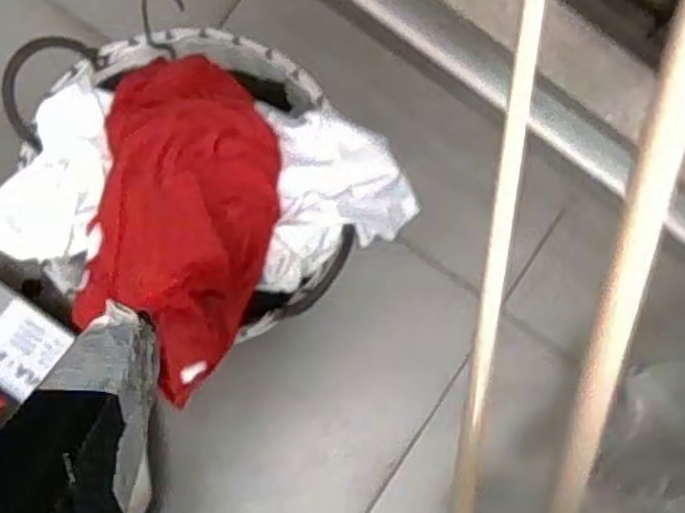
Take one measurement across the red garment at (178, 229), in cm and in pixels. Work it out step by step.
Physical size ≈ 19.7 cm
Endpoints: (98, 215), (268, 245)
Size in the image = sqrt((268 - 98)^2 + (245 - 215)^2) = 173 px
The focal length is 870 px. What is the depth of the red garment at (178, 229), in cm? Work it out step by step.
Depth = focal length * physical size / size in the image = 870 * 19.7 / 173 = 99.1 cm
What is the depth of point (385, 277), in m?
1.414
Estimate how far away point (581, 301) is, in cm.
147.4
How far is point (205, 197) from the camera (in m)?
0.989
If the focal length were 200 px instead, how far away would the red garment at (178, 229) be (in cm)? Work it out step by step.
Depth = focal length * physical size / size in the image = 200 * 19.7 / 173 = 22.8 cm
